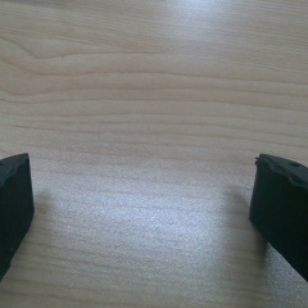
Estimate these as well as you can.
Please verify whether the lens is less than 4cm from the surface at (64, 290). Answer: no
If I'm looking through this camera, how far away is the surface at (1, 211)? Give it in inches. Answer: 2.6
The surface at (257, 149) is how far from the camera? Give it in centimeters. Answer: 12.3
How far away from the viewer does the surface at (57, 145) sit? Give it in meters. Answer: 0.113
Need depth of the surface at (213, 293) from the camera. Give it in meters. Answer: 0.094
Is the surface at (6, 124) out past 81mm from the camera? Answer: yes
